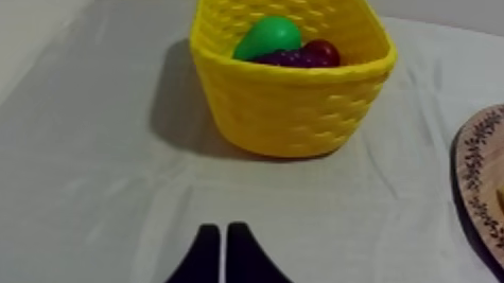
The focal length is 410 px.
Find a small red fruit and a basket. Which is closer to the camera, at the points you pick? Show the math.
Small red fruit: pixel (323, 53), depth ≈ 44.8 cm
Basket: pixel (292, 88), depth ≈ 31.9 cm
Depths: 31.9 < 44.8
Closer: basket
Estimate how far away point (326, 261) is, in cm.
30.8
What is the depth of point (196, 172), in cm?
38.7
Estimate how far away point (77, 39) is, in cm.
61.6
